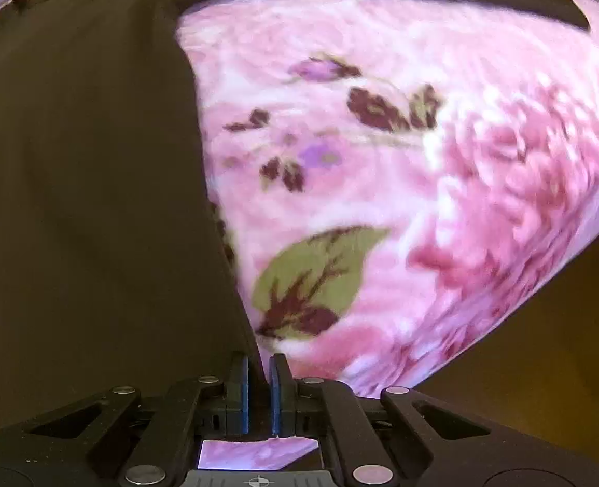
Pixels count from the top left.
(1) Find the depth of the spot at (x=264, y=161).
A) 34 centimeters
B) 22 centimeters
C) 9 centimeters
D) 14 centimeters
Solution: B)
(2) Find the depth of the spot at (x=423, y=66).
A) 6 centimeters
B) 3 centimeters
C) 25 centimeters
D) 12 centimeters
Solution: C)
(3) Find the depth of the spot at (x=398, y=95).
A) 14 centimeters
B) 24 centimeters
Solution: B)
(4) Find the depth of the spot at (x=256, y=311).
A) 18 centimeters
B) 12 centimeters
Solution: A)
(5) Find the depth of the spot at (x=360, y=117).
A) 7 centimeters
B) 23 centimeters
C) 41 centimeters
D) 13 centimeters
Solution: B)
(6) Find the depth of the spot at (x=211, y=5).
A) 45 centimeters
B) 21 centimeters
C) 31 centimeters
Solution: C)
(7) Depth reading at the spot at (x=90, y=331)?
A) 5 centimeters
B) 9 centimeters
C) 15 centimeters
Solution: C)
